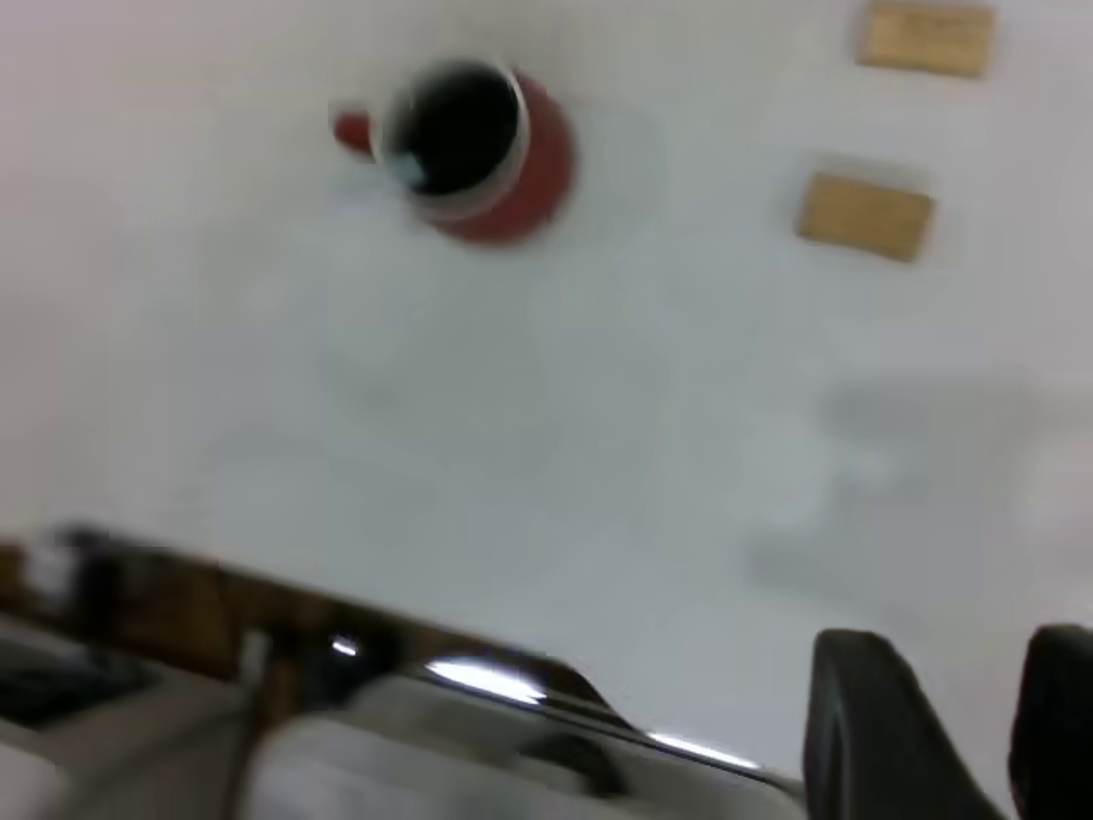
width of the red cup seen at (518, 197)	10.8 cm
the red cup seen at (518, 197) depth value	53.3 cm
